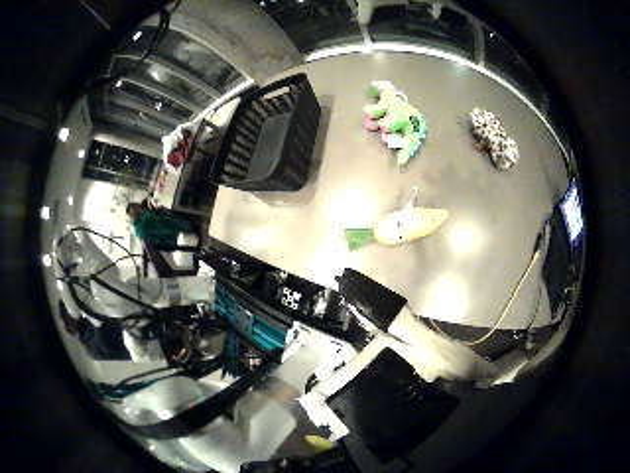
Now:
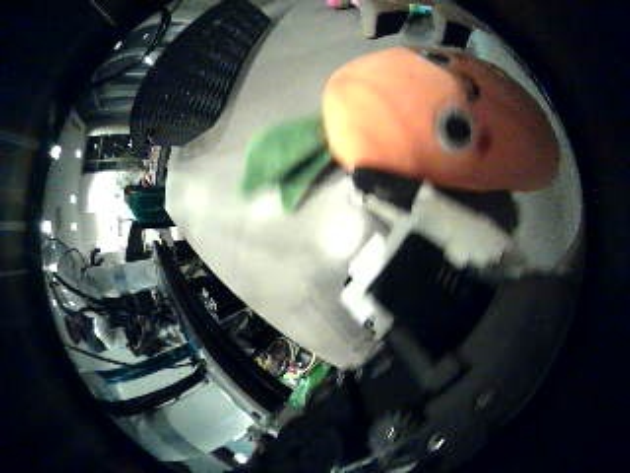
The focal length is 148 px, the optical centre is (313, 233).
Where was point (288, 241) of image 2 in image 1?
[357, 251]
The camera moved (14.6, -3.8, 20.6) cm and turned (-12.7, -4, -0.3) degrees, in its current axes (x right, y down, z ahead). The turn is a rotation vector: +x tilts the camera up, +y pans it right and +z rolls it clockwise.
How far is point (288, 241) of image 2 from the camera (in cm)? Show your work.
Match in image 1: (357, 251)
Lens distortion: small
Corrected for the turn = (357, 251) rotated by (12.7, 4, 0.3) degrees = (368, 218)
Disparity in x = 368 - 288 = 80 px
Pixels from centre = 368 - 313 = 55 px
Depth = (focal length * move right - pixels from centre * move ahead) / disparity = (148 * 14.6 - 55 * 20.6) / 80 = (2160.8 - 1133) / 80 = 1027.8 / 80 = 12.8 cm
